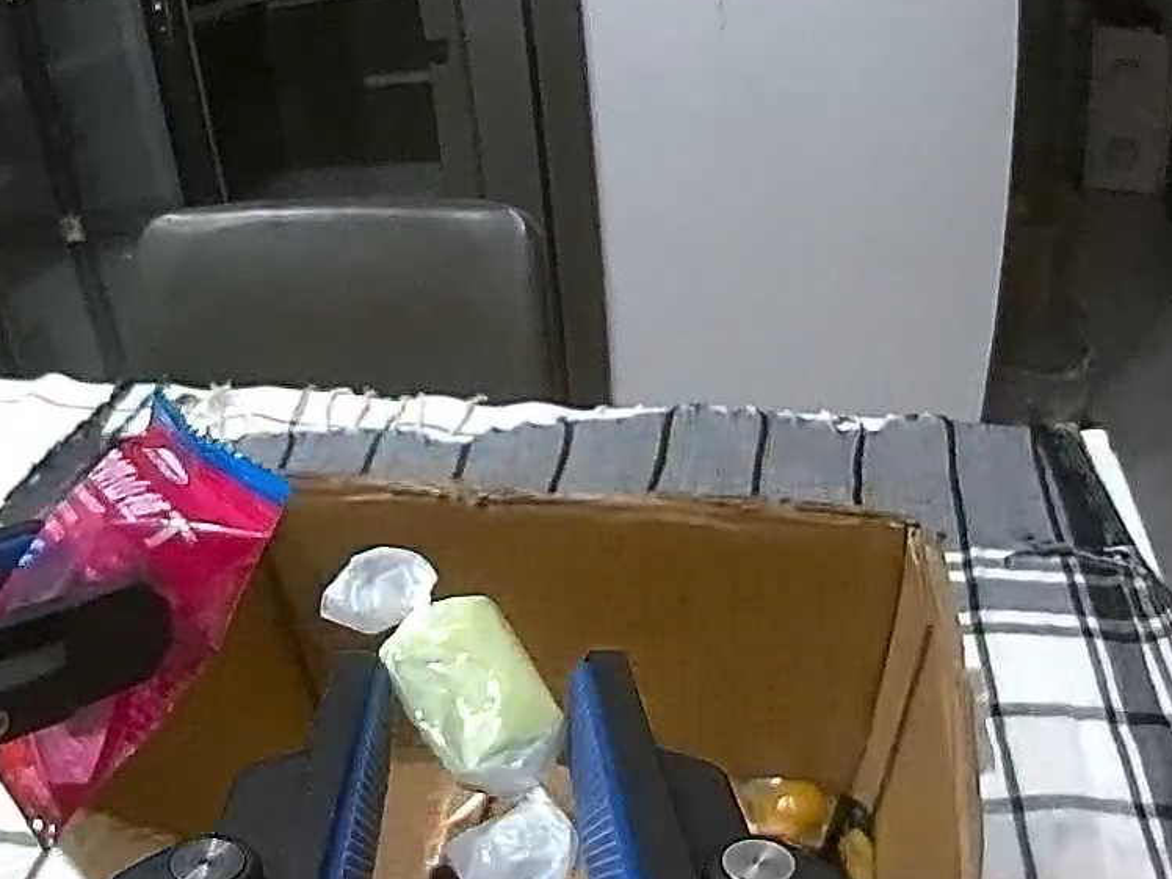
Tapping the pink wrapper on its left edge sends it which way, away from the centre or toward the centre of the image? Toward the centre.
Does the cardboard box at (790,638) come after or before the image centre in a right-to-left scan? Before.
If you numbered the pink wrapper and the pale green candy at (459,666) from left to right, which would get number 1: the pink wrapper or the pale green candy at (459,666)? The pink wrapper.
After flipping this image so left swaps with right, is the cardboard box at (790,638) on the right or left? Left.
